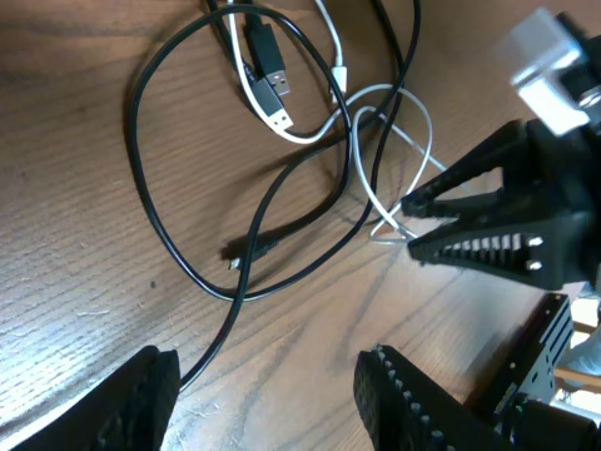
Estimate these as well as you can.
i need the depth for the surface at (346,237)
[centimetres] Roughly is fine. 28 cm
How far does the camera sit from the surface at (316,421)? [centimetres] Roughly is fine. 28 cm
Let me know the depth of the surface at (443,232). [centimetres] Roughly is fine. 23 cm
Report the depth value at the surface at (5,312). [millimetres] 157 mm
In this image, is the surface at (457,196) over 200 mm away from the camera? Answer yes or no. Yes
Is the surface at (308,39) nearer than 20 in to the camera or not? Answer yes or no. Yes
